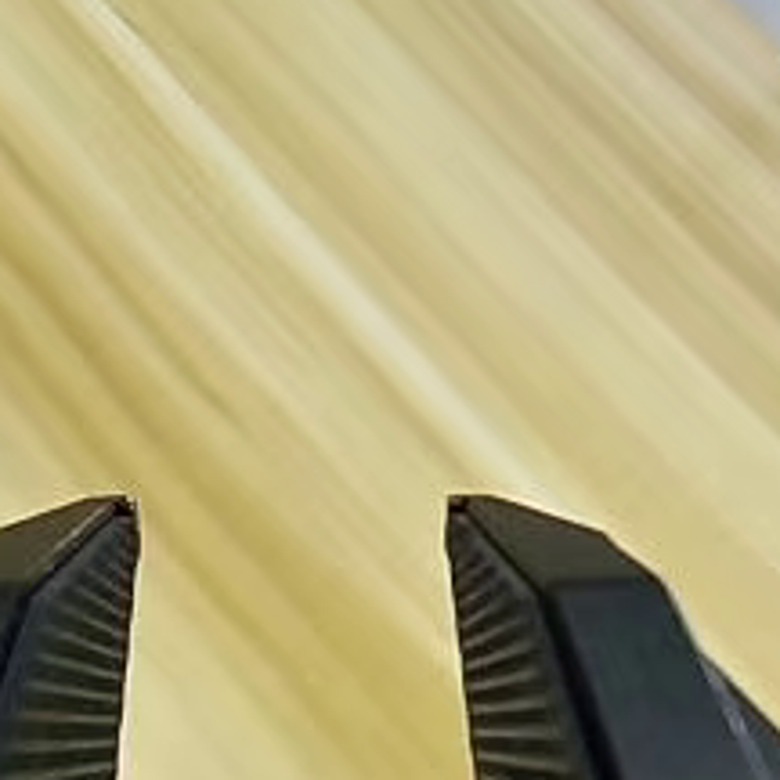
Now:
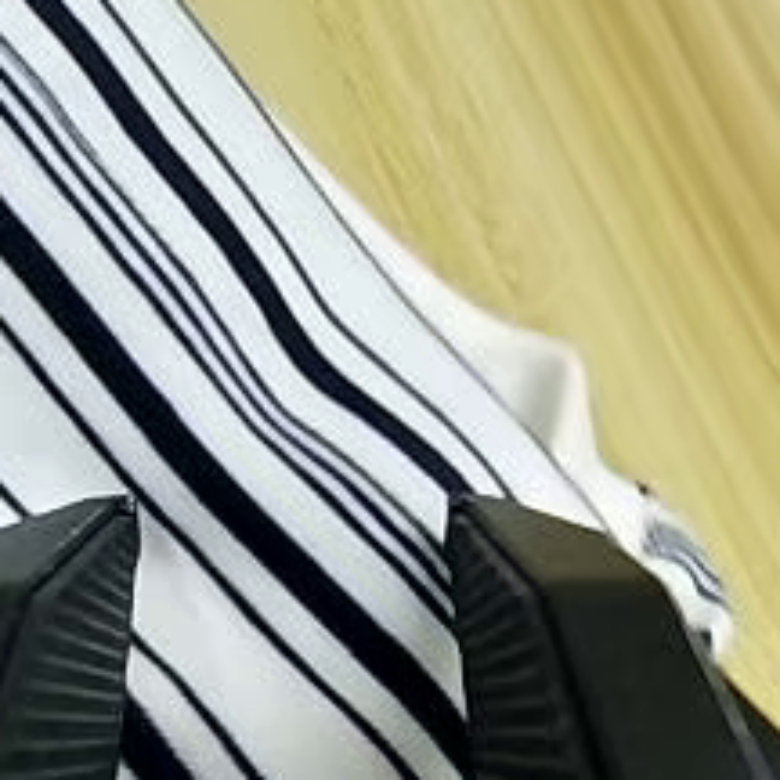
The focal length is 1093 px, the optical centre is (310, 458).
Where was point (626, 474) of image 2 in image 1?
hidden
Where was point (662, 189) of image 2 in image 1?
[52, 478]
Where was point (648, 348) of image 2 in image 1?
hidden
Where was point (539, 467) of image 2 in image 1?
out of view
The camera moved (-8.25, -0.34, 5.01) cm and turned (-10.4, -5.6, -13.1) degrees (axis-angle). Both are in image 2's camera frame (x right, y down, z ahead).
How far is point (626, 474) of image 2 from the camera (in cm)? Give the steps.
Same point in image 1: hidden, so can't triangulate
Estimated depth: about 14.6 cm
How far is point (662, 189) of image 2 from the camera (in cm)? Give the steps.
Same point in image 1: (52, 478)
Lens distortion: small
Without the rotation = (52, 478) rotated by (10.4, 5.6, 13.1) degrees = (183, 234)
Shift in x = 183 - 662 = -479 px
Pixels from centre = 183 - 310 = -127 px
Depth = (focal length * move right - pixels from centre * move ahead) / shift = (1093 * (-8.25) - (-127) * 5.01) / (-479) = (-9017.25 - (-636.27)) / (-479) = -8380.98 / (-479) = 17.5 cm
